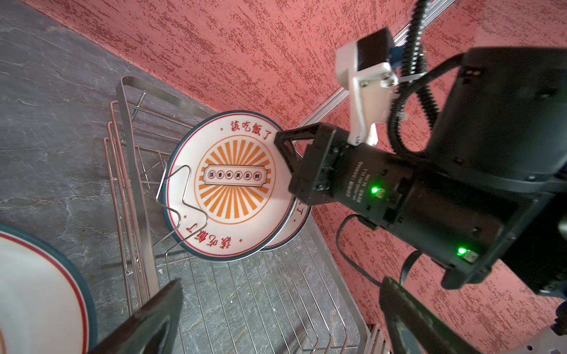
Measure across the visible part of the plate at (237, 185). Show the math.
Actual size ≈ 17.9 cm
Edges: (212, 116), (240, 258)
Size in pixels = √((240 - 212)² + (258 - 116)²) = 145 px
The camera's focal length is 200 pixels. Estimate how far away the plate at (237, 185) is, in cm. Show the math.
Depth = focal length × actual size / size in pixels = 200 × 17.9 / 145 = 24.7 cm
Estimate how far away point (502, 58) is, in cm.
9.0
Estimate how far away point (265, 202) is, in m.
0.24
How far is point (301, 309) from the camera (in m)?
0.41
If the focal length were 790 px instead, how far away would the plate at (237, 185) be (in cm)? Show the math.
Depth = focal length × actual size / size in pixels = 790 × 17.9 / 145 = 97.5 cm
